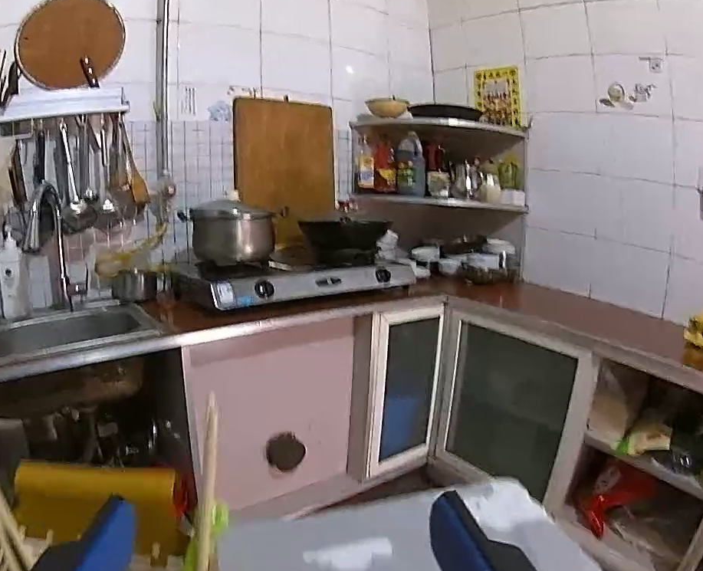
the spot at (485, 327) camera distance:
148 centimetres
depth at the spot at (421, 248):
211 centimetres
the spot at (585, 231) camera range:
173 centimetres
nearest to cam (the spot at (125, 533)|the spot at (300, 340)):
the spot at (125, 533)
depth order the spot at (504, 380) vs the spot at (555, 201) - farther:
the spot at (555, 201)
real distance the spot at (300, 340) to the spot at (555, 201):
123 centimetres
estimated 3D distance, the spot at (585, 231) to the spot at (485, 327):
67 centimetres
